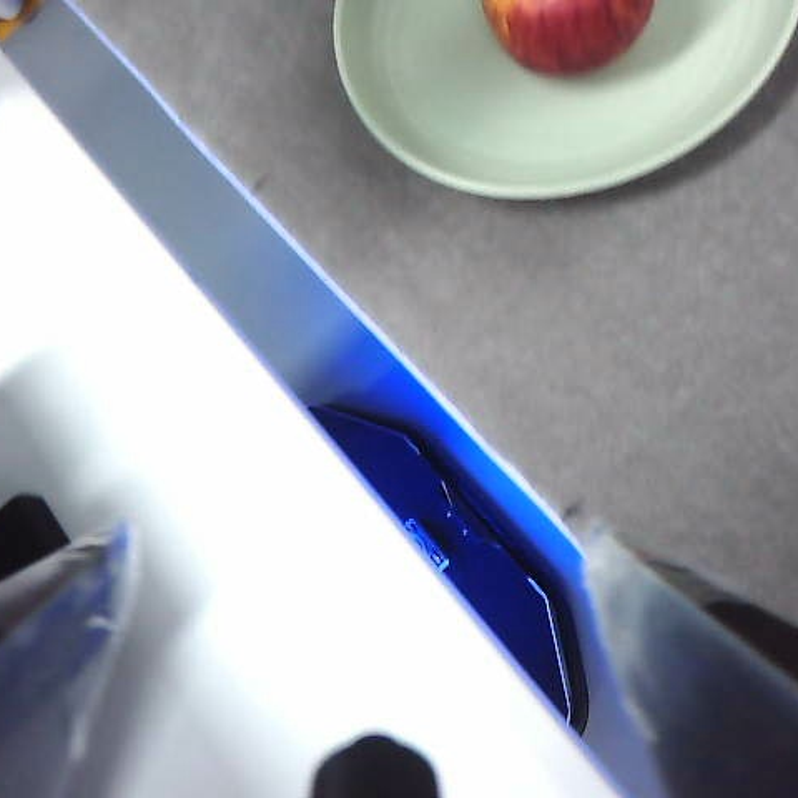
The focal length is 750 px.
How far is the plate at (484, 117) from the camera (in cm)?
31.7
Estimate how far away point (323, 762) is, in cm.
11.2
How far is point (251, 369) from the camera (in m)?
0.355
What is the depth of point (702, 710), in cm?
9.7
